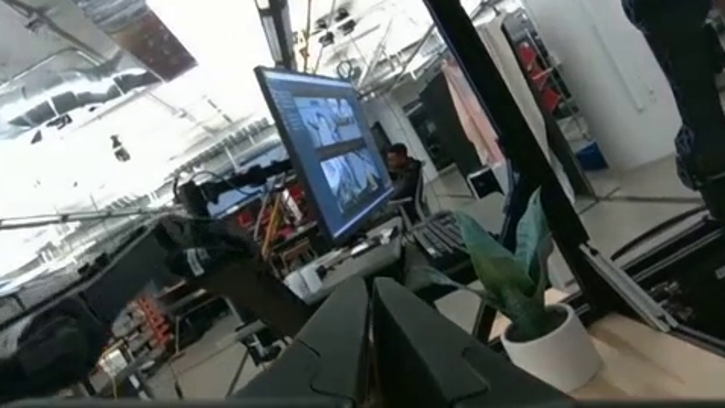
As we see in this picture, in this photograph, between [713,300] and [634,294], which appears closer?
[634,294]

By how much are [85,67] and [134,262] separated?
2.698 m

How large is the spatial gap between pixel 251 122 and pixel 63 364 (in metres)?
4.001

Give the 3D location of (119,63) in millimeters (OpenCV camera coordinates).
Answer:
(-1359, -785, 2643)

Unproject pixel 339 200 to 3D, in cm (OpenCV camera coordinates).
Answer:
(-4.9, -0.8, 100.5)

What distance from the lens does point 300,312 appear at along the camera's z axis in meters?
0.630

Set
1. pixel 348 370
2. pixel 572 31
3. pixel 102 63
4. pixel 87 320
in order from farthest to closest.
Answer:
pixel 572 31 → pixel 102 63 → pixel 87 320 → pixel 348 370

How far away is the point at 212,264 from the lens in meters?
0.534

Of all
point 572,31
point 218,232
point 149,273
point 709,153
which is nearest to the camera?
point 149,273

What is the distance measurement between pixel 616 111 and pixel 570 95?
356mm

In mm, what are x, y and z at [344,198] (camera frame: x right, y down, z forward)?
(-41, -11, 1025)

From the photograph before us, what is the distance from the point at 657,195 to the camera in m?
3.342

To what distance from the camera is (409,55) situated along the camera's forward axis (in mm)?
4403

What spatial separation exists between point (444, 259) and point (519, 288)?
0.420m

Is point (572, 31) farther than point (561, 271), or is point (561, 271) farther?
point (572, 31)

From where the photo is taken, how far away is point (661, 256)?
754 mm

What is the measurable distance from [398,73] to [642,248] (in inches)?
151.22

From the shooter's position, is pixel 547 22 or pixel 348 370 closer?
pixel 348 370

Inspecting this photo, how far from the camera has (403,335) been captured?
0.078 metres

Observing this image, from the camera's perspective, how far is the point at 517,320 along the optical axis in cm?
62.4

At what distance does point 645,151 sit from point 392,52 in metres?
2.159

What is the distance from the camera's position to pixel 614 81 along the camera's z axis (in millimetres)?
3819

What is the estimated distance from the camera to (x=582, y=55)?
3875 millimetres
